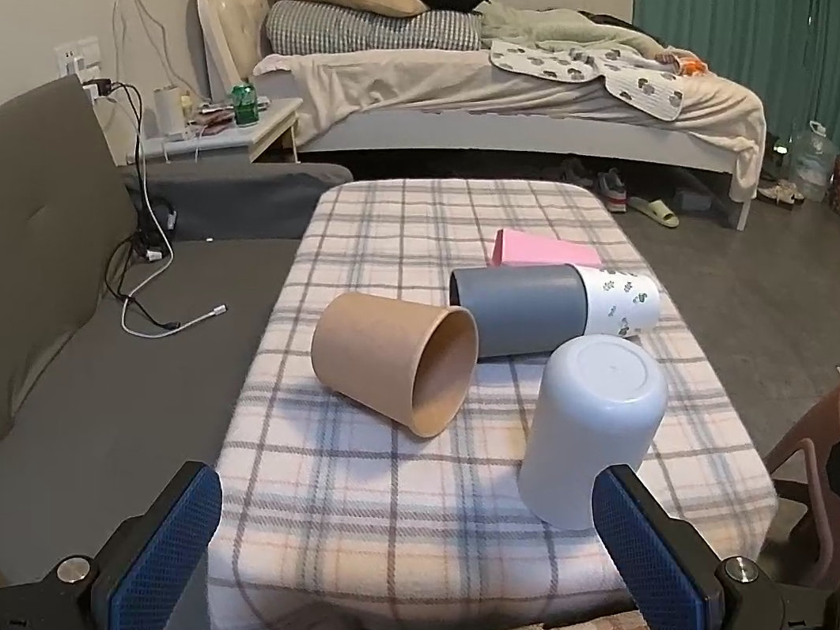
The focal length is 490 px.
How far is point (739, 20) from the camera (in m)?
2.292
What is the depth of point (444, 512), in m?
0.283
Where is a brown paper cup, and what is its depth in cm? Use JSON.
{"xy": [399, 357], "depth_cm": 28.8}
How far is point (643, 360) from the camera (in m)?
0.236
